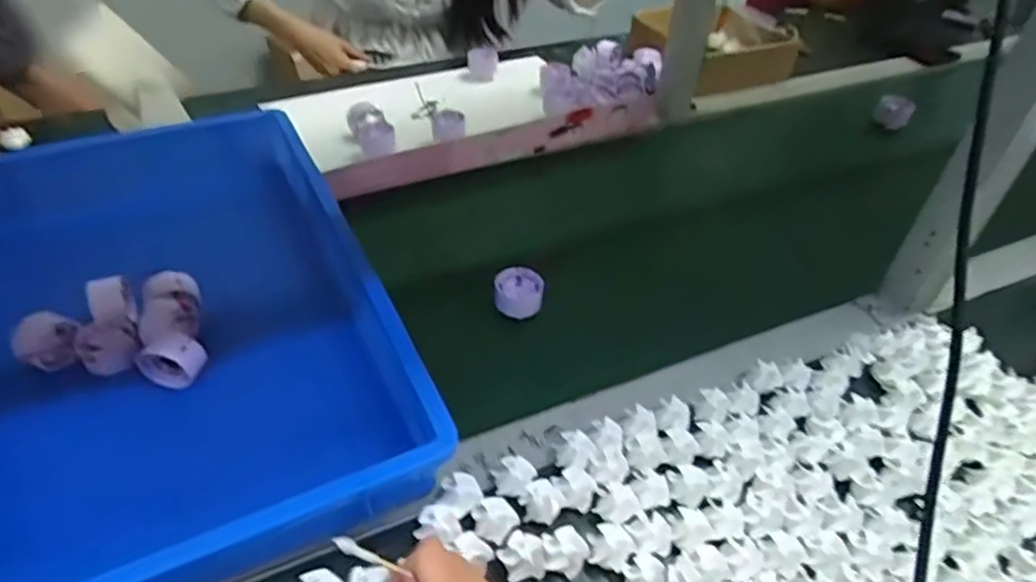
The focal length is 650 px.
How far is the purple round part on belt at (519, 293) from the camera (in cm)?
66.3
